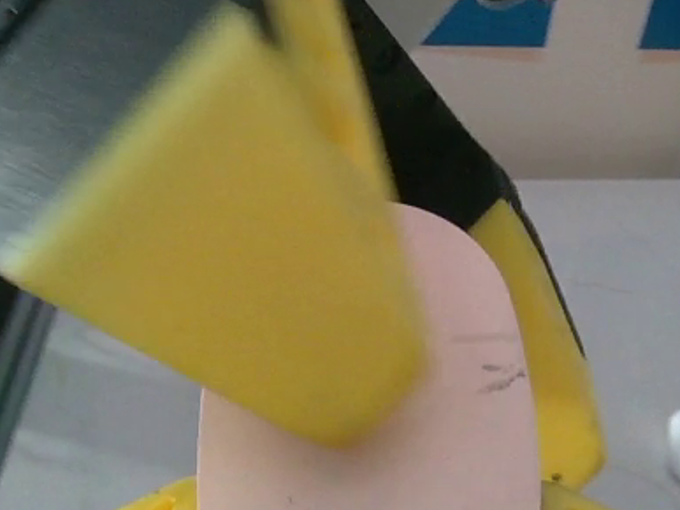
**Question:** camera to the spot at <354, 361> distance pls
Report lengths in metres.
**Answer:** approximately 0.071 m

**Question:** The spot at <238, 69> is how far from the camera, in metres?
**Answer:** approximately 0.061 m

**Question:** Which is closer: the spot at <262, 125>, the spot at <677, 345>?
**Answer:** the spot at <262, 125>

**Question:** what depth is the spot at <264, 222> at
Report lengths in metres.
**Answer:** approximately 0.065 m

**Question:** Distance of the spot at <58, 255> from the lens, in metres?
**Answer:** approximately 0.064 m

